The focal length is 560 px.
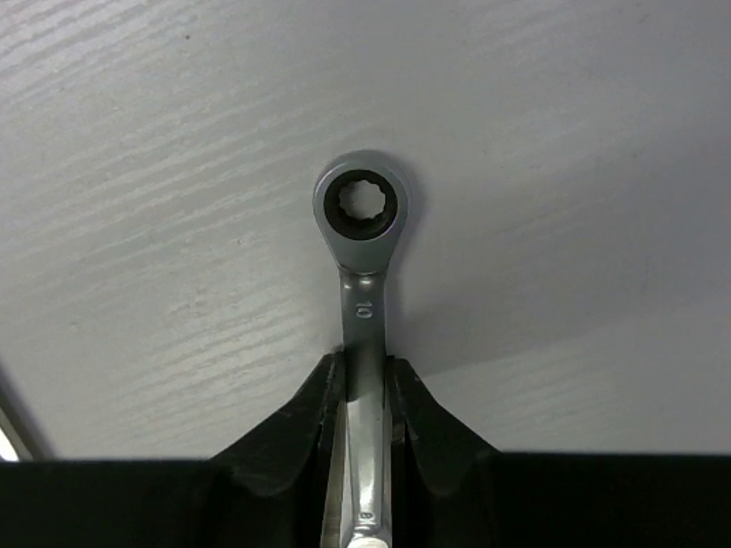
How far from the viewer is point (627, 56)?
109 millimetres

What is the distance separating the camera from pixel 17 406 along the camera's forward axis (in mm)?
154

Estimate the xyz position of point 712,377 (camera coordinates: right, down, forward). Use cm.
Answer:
(8.9, 2.7, 14.1)

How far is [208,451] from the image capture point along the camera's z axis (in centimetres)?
15.8

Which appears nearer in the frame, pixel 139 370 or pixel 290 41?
pixel 290 41

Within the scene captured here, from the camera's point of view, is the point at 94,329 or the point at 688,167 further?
the point at 94,329

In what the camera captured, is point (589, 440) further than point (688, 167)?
Yes

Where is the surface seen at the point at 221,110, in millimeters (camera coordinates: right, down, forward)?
(-30, -34, 117)

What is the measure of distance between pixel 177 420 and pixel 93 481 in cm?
12.9

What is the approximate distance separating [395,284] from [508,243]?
28mm

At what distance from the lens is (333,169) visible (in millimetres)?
119

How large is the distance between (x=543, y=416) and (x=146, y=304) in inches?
4.24

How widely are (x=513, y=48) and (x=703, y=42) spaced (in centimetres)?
3.7

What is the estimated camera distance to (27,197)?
0.13 metres

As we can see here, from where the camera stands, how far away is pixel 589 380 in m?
0.14

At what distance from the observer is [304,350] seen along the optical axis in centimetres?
14.2

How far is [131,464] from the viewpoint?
0.111 ft
